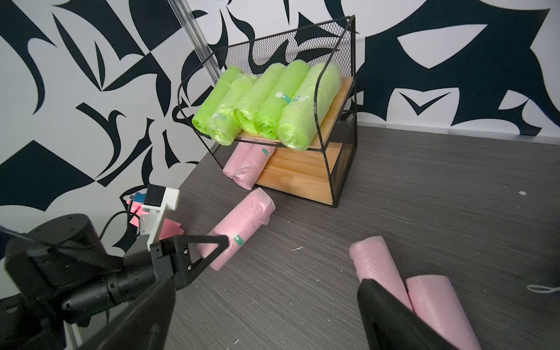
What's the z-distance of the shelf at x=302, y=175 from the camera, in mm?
About 454mm.
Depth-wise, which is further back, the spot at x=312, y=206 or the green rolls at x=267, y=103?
The spot at x=312, y=206.
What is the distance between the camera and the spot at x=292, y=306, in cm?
About 32.4cm.
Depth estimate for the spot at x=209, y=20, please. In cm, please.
About 55.4cm.
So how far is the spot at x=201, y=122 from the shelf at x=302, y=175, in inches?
About 9.4in.
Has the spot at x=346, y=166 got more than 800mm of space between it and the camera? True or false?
False.
